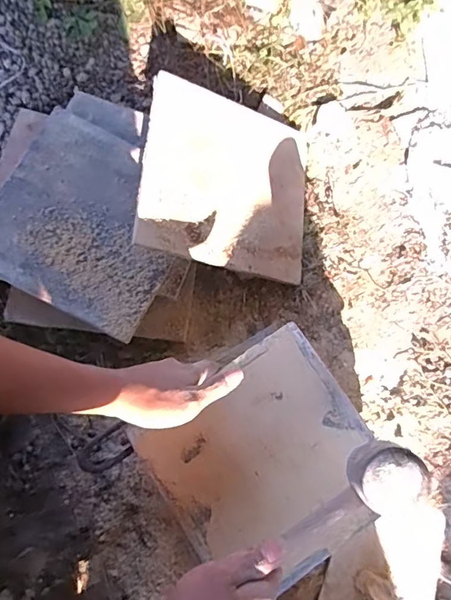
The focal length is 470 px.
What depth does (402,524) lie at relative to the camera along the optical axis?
1.966 ft

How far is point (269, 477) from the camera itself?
0.50 metres

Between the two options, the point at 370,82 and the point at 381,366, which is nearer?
the point at 381,366

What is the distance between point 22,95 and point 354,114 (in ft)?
1.71

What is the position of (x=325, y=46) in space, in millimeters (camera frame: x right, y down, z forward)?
(165, -420, 769)

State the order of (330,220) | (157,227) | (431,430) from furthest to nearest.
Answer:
(330,220)
(431,430)
(157,227)

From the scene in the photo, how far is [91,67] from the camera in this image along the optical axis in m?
0.74

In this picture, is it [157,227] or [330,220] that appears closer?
[157,227]

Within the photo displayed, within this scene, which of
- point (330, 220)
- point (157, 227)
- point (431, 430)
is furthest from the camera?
point (330, 220)

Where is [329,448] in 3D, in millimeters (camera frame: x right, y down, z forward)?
(115, 163, 513)

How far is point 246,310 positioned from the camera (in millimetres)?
686

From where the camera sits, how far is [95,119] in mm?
665

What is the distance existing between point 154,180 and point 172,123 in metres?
0.08

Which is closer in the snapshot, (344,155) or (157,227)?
(157,227)

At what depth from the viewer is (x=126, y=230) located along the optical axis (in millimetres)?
622

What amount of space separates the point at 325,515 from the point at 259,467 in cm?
10.8

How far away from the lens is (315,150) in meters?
0.74

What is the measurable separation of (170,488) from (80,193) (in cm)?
39.3

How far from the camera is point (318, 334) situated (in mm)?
677

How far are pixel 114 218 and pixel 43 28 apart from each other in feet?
1.19

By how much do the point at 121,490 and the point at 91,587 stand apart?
0.12 m

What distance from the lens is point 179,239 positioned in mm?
592

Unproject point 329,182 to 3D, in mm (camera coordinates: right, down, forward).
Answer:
(165, -186, 735)
